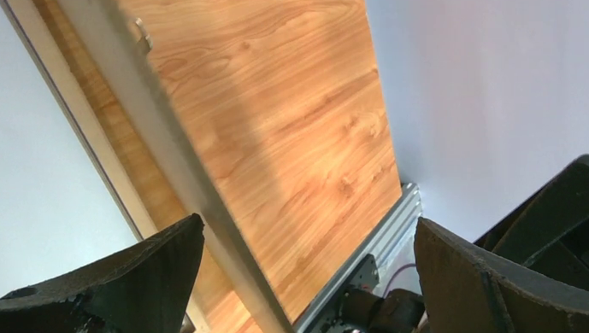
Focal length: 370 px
When point x=498, y=112 and point x=247, y=30 are compared by camera distance, the farther is point x=498, y=112.
The camera sees point x=285, y=277 at a depth of 51 cm.
The distance between the camera and point x=563, y=199 comes out to 16 cm.
A straight line from point x=8, y=73 to point x=329, y=52 would be 38 cm long.
Between point x=329, y=52 and point x=194, y=21, the lens is nearest to point x=194, y=21.
Point x=8, y=73 appears at a camera distance of 28 cm.
